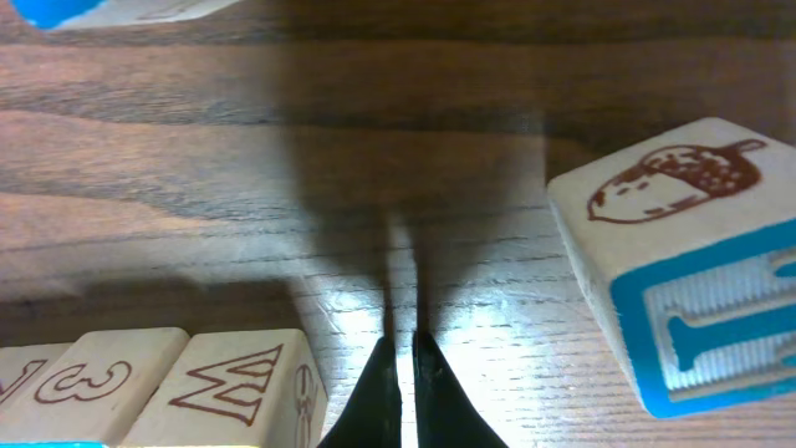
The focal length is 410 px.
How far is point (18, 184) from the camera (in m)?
0.084
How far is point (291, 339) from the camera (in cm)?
9.5
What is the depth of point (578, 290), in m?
0.087
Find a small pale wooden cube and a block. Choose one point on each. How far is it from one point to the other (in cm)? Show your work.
Small pale wooden cube: pixel (81, 405), depth ≈ 8.3 cm
Block: pixel (675, 210), depth ≈ 5.2 cm
Offset in the image plane ≈ 10.9 cm
Depth offset = 8.3 - 5.2 = 3.1 cm
Straight-line distance = √(offset in the image plane² + depth offset²) = √(10.9² + 3.1²) = 11.3 cm
